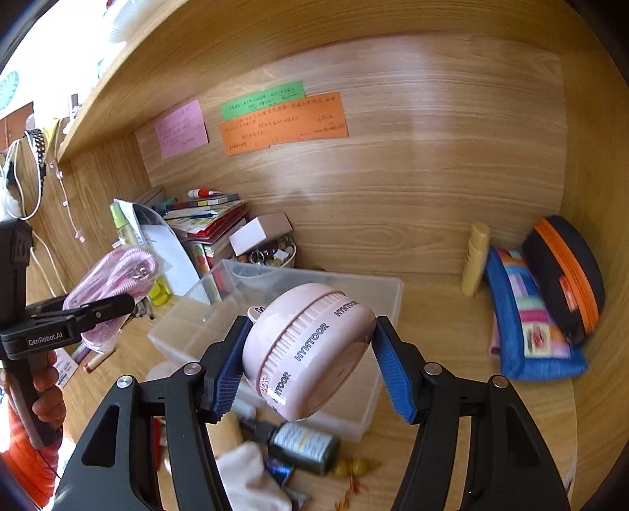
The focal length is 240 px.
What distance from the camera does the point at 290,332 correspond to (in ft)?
0.28

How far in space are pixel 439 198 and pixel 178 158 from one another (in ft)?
1.53

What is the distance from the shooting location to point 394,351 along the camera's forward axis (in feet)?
0.28

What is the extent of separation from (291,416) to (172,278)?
409 mm

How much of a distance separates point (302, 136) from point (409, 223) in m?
0.19

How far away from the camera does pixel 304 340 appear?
82mm

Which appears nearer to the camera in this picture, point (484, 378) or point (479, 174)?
point (484, 378)

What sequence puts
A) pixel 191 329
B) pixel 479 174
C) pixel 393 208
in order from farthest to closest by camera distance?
1. pixel 393 208
2. pixel 191 329
3. pixel 479 174

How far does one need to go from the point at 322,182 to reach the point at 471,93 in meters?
0.24

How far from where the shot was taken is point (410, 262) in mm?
350

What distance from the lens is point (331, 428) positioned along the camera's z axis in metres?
0.16

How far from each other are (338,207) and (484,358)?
28.3 cm

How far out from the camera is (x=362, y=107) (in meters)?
0.25

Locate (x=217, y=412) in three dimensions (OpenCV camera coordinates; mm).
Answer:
(-29, 48, 61)

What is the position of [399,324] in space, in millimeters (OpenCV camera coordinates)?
(111, 80, 281)

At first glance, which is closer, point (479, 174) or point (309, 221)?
point (479, 174)

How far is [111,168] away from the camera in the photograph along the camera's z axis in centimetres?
35.8

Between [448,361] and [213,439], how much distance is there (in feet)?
0.81

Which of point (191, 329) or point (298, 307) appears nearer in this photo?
point (298, 307)

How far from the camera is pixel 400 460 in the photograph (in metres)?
0.15

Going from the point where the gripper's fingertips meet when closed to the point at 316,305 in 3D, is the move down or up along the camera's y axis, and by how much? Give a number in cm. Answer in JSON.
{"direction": "up", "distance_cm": 1.9}

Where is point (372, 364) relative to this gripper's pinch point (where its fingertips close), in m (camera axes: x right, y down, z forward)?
(0.066, 0.078, 0.115)

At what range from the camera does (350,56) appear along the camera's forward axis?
214 mm

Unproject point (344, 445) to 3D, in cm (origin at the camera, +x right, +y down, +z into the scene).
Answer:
(3.0, 16.9, 17.3)

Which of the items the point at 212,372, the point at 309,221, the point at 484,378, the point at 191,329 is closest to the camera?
the point at 212,372

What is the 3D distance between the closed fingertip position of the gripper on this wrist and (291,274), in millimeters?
171

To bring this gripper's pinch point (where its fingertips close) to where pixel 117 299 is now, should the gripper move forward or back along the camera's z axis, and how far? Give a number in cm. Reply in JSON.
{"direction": "forward", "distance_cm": 2.4}
